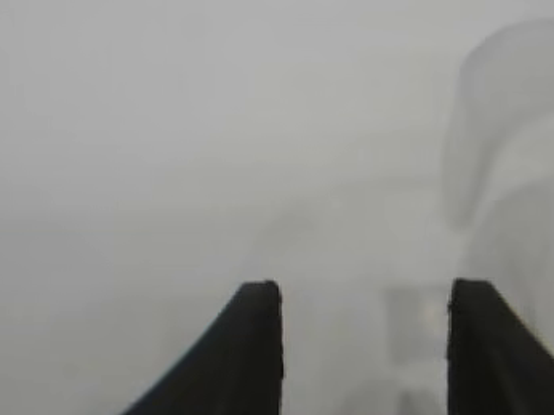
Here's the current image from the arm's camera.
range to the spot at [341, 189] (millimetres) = 202
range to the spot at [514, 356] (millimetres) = 96
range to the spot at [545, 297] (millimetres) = 180
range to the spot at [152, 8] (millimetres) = 250
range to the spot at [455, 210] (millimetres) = 195
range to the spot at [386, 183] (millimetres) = 202
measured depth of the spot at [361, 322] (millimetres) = 179
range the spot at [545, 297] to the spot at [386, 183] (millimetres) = 47
